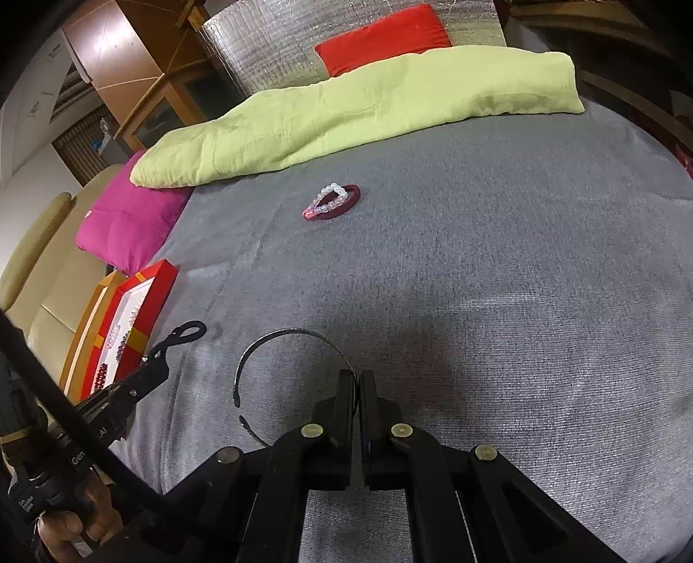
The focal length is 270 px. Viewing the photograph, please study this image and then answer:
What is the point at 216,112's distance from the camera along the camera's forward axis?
31.47 inches

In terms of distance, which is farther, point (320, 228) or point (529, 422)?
point (320, 228)

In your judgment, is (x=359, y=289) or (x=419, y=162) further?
(x=419, y=162)

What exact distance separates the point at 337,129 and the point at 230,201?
218 millimetres

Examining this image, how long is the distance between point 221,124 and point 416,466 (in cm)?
62.7

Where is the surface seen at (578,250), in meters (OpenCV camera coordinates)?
(0.156, -0.025, 0.133)

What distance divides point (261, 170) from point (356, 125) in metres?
0.18

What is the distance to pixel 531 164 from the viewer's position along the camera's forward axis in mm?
202

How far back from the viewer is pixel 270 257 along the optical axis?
0.863ft

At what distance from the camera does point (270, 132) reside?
377mm

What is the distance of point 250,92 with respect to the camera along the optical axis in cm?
82.3

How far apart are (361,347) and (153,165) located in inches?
22.60

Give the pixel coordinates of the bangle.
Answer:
[277, 348]

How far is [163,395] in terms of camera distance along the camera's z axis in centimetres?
20.6

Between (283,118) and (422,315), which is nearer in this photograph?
(422,315)

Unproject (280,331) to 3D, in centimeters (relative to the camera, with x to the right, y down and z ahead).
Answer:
(-4.8, 3.6, 19.2)

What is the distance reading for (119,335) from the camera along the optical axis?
1.142 ft

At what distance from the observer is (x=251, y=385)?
0.563ft
